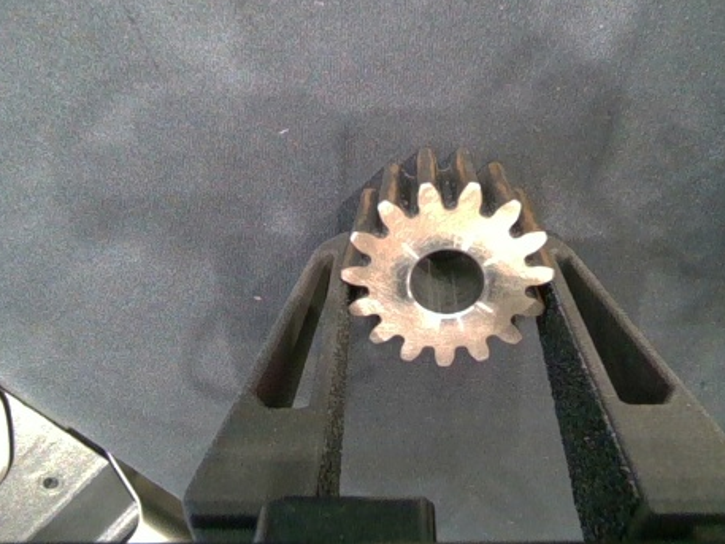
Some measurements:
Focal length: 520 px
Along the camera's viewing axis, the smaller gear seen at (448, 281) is 4.2 inches out.
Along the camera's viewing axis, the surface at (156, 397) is 6.1 inches out.
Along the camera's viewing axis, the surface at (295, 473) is 2.7 inches out.
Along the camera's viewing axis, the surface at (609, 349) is 3.6 inches out.
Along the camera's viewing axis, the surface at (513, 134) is 4.3 inches out.
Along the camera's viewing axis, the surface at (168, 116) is 4.5 inches out.
